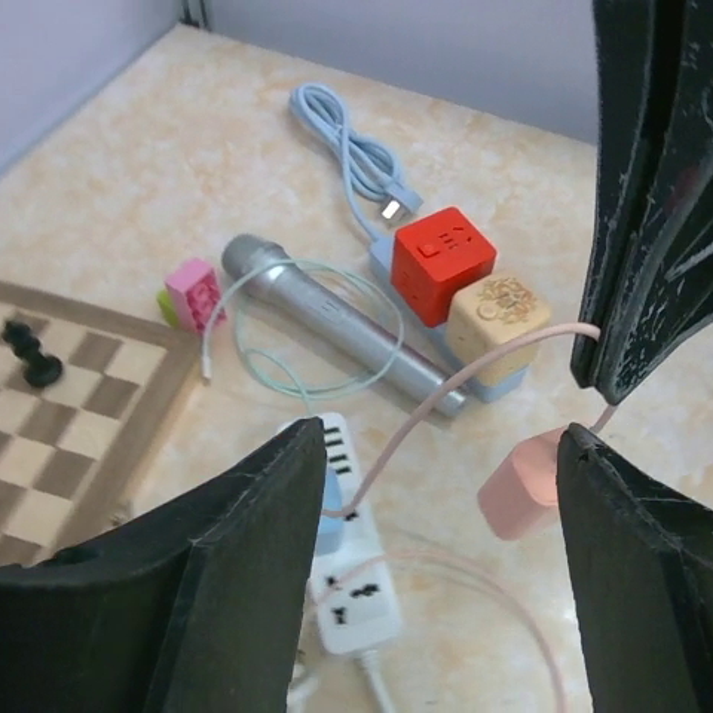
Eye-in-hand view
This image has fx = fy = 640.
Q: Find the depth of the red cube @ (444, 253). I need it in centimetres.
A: 48.0 cm
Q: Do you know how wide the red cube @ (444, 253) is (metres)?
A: 0.079 m
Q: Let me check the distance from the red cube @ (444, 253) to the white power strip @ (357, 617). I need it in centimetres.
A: 25.8 cm
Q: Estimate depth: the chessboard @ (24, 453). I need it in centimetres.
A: 42.5 cm
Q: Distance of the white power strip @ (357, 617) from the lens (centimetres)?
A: 38.5 cm
